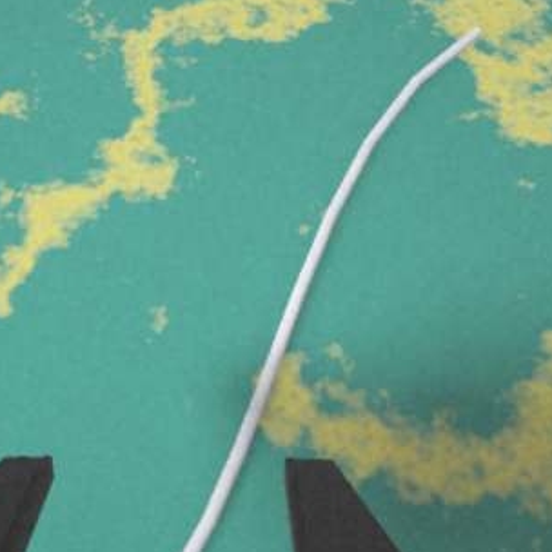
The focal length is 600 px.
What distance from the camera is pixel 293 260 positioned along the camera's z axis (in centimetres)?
18.1

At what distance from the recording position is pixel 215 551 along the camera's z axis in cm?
14.5

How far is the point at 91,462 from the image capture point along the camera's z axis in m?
0.152

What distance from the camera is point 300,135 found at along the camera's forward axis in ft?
0.665

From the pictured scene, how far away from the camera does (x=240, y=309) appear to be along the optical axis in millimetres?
173

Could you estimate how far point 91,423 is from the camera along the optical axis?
15.6 cm

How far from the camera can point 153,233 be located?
18.3 centimetres
